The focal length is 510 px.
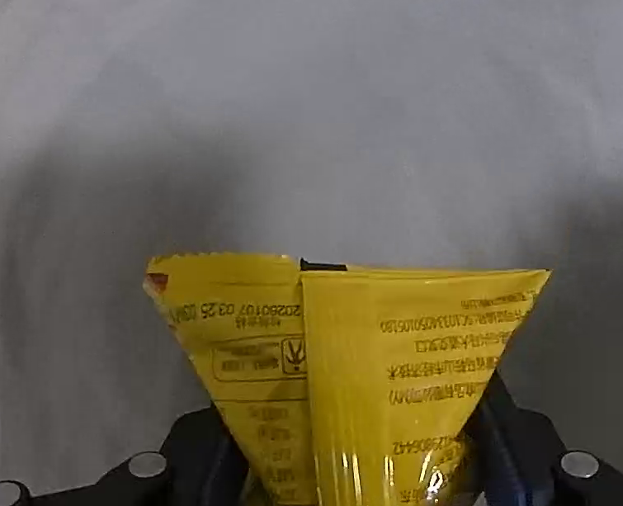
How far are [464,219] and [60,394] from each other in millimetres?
111

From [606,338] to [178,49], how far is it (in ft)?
0.42

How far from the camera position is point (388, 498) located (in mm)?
79

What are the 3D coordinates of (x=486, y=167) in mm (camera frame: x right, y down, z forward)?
(40, -20, 111)

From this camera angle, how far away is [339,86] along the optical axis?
10.8cm

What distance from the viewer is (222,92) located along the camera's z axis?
0.356 ft

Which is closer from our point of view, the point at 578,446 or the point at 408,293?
the point at 408,293

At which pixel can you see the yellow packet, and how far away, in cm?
(348, 409), 8.1 cm

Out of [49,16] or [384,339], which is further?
[49,16]

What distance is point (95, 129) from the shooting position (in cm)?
10.9

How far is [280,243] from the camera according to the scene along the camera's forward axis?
113mm

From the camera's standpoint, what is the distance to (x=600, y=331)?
0.12 meters

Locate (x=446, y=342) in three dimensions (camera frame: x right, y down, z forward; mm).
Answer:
(23, 16, 85)

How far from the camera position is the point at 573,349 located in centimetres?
11.6

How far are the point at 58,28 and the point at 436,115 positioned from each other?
0.312 feet

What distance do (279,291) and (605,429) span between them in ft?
0.34

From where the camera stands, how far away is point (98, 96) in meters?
0.11
